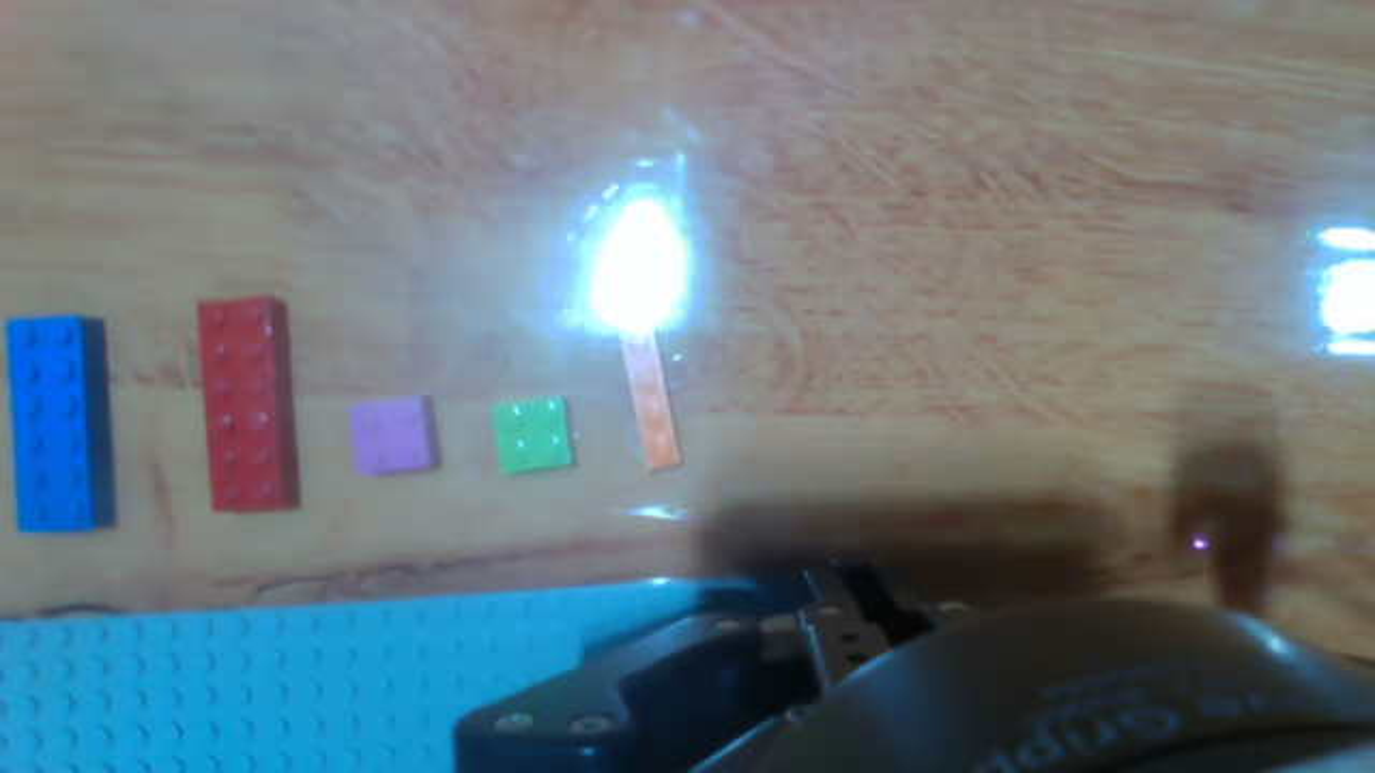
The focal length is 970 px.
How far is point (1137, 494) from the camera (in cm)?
23.1
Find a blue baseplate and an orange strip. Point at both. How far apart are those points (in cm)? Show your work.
Blue baseplate: at (280, 666), depth ≈ 22.2 cm
Orange strip: at (652, 419), depth ≈ 22.8 cm
Gap across the image ≈ 10.1 cm
Depth gap = 22.8 - 22.2 = 0.6 cm
Total distance = √(gap across the image² + depth gap²) = √(10.1² + 0.6²) = 10.1 cm
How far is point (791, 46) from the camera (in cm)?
22.9
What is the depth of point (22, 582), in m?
0.23
